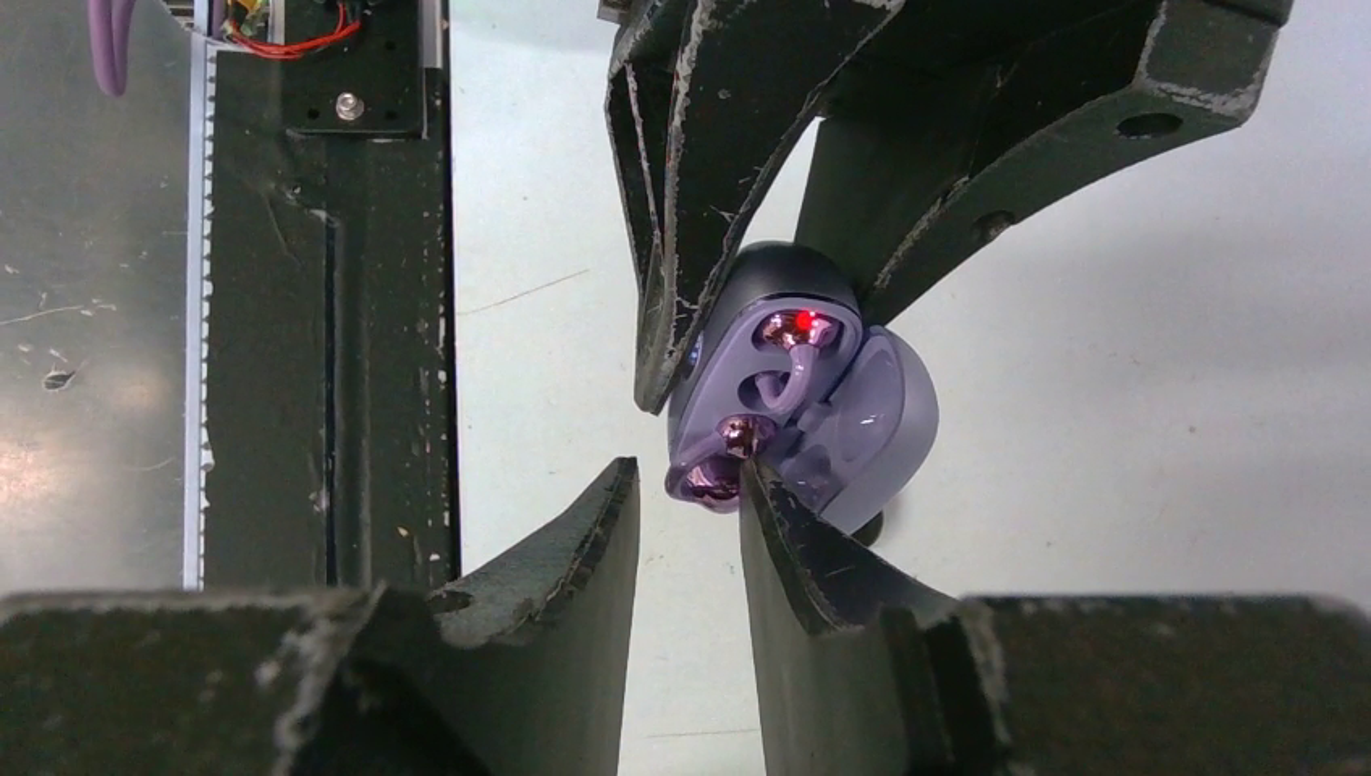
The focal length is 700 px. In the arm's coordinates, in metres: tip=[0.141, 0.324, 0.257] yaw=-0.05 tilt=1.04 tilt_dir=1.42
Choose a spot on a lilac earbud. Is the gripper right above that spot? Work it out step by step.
Lilac earbud: pixel (715, 474)
Where the gripper would land: (685, 471)
Offset right in the image ≈ 0.007 m
Offset up in the image ≈ -0.001 m
Image right, in the arm's axes = (cos(yaw), sin(yaw)) = (cos(-0.05), sin(-0.05)) = (0.999, -0.050)
Image up, in the arm's axes = (-sin(yaw), cos(yaw)) = (0.050, 0.999)
Move = offset right × image right + offset up × image up = 0.007 × (0.999, -0.050) + (-0.001) × (0.050, 0.999) = (0.007, -0.001) m
Goal = tip + move = (0.141, 0.324) + (0.007, -0.001) = (0.148, 0.323) m
Distance to move = √(0.007² + (-0.001)²) = 0.007 m
Lined up (within 0.02 m)? 0.007 < 0.02, so yes
